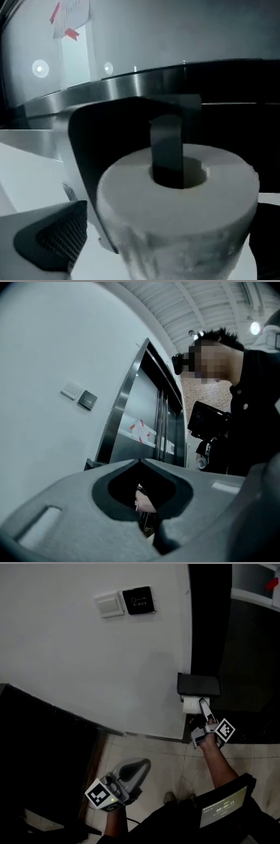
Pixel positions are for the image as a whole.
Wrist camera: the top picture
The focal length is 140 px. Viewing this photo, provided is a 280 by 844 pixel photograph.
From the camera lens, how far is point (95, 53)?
44.5cm

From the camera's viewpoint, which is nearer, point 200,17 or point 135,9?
point 200,17

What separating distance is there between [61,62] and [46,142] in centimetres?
40.4

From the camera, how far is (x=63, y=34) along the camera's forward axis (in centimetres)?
49.3

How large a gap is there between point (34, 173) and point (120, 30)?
2.275ft

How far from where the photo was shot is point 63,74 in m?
0.561

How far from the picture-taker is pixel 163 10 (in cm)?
29.3

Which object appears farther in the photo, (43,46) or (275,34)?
(43,46)

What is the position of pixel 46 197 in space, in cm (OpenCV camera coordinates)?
(-48.6, 28.9, 67.8)

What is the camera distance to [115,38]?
389 millimetres

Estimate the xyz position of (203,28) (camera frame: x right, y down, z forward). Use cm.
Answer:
(14.1, -26.7, 26.7)

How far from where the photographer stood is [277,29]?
18.0 centimetres

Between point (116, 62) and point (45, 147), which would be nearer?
point (45, 147)

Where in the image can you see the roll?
[177, 223]

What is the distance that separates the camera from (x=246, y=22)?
21.3cm

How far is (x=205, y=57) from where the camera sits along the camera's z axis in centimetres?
29.3

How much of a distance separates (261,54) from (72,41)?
0.620 meters

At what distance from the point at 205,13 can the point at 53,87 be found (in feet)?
2.192
